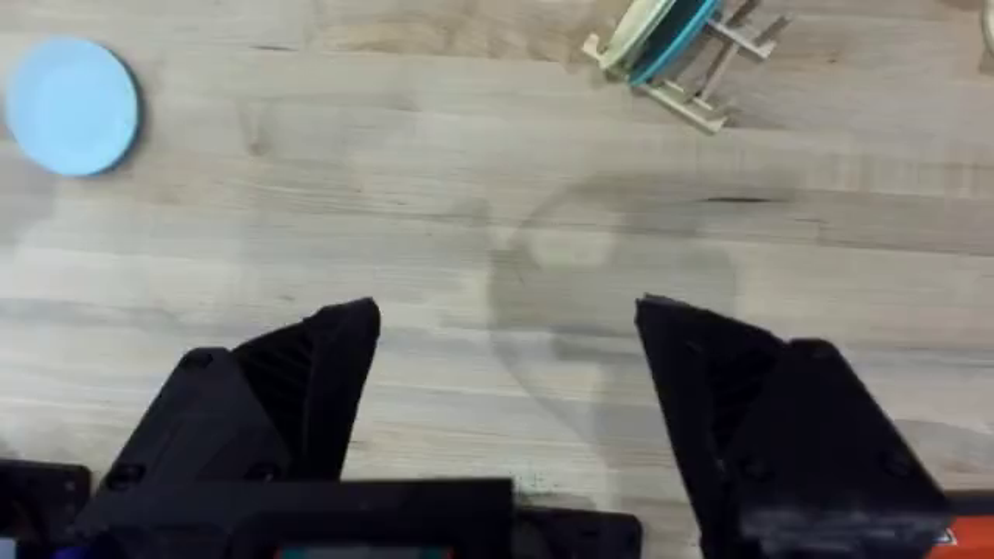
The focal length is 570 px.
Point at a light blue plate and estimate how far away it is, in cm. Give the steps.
Pixel: (70, 86)
Edges: (26, 153), (118, 61)
Apparent size = √((118 − 26)² + (153 − 61)²) = 130 px
True size ≈ 11.6 cm
Depth = focal length × true size ÷ apparent size = 570 × 11.6 ÷ 130 = 50.9 cm
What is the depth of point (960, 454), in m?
0.475
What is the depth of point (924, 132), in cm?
45.4
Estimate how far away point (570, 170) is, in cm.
47.1
